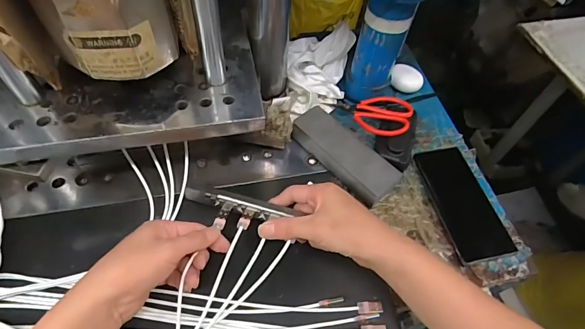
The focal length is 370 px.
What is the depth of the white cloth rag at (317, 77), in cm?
55.1
